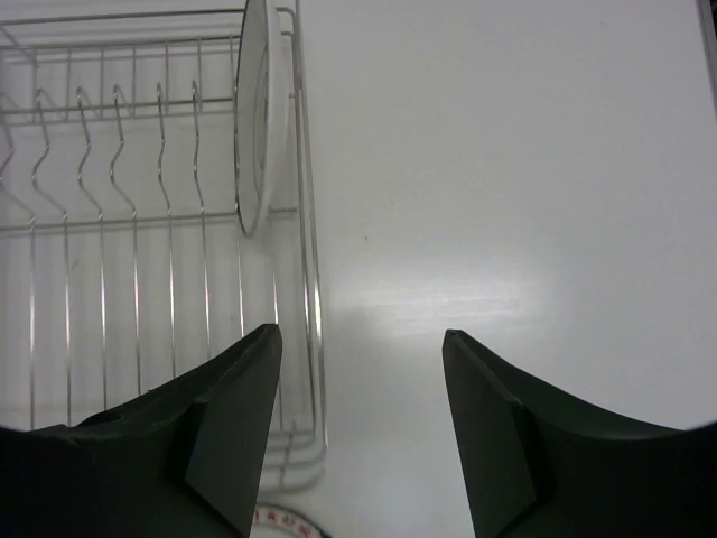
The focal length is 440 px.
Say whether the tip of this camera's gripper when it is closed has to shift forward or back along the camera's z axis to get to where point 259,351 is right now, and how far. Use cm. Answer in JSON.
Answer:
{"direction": "back", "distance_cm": 2.8}

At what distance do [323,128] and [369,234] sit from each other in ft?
0.373

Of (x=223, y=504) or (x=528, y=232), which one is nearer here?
(x=223, y=504)

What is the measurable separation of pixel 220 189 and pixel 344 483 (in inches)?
11.45

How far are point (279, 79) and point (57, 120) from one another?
29.2cm

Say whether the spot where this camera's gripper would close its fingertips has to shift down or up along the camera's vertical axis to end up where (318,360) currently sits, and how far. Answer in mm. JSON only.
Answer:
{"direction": "down", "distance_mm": 56}

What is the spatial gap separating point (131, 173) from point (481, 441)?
0.419 meters

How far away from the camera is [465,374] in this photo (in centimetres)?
11.9

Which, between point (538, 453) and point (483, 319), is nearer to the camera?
point (538, 453)

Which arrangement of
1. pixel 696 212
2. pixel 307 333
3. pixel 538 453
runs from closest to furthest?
1. pixel 538 453
2. pixel 307 333
3. pixel 696 212

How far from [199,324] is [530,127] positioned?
14.56 inches

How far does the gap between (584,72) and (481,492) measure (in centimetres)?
47.0

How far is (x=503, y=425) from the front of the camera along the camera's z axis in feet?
0.288

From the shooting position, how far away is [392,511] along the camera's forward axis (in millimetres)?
386

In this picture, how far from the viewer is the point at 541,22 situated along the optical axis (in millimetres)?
450

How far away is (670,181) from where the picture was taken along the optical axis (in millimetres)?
435

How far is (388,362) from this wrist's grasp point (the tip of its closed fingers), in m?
0.260

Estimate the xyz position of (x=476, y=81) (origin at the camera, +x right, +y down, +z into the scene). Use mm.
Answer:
(110, -194, 439)

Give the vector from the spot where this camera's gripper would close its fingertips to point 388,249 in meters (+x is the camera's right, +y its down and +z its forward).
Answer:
(0.023, -0.045, 0.266)

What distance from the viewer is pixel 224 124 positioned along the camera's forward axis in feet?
1.387

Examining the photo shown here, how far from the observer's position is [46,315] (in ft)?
1.297

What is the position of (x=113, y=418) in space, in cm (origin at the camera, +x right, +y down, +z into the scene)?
(-4.3, 2.4, 7.3)

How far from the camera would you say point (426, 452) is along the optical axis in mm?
393

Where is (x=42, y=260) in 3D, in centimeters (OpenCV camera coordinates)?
(-29.9, -1.3, 40.1)

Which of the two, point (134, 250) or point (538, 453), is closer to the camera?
point (538, 453)

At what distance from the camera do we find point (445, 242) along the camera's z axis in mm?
418

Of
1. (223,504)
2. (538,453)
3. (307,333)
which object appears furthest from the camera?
(307,333)
